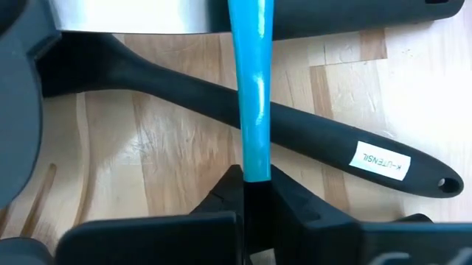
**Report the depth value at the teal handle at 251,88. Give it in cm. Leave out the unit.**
7.8

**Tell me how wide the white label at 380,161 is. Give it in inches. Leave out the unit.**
0.5

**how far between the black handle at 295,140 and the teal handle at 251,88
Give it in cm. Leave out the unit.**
4.1

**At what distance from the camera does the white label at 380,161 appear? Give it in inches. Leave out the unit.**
4.2

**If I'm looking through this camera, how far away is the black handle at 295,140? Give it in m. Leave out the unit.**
0.108

